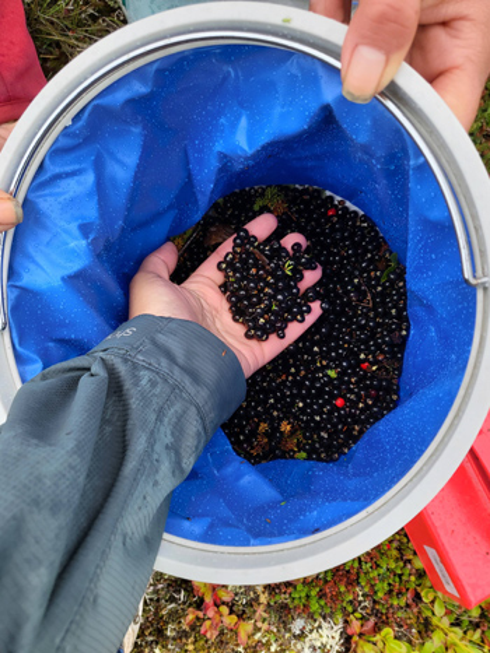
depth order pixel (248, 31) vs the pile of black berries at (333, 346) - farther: pile of black berries at (333, 346)
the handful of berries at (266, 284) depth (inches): 22.4
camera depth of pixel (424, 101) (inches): 15.2
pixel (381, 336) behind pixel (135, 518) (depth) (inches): 8.1
